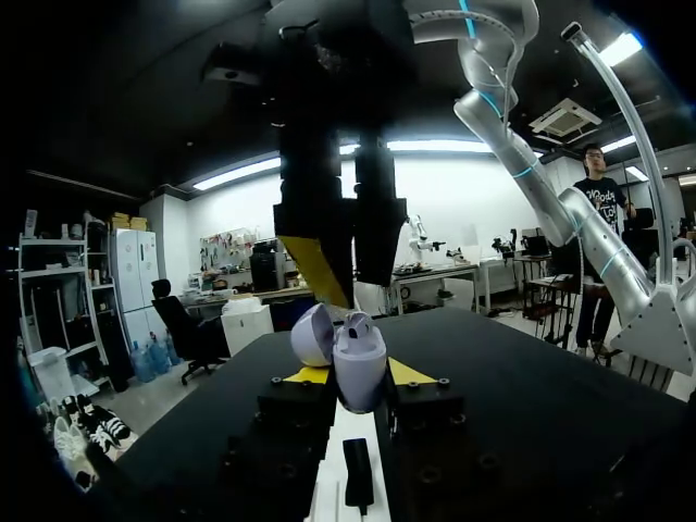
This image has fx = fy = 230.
camera depth of the surface at (246, 343) - 6.6 ft
the surface at (186, 386) z distance from camera - 5.2 ft
lens-to-surface at (247, 136) distance - 8.5 ft
the surface at (408, 181) depth estimate - 10.2 ft
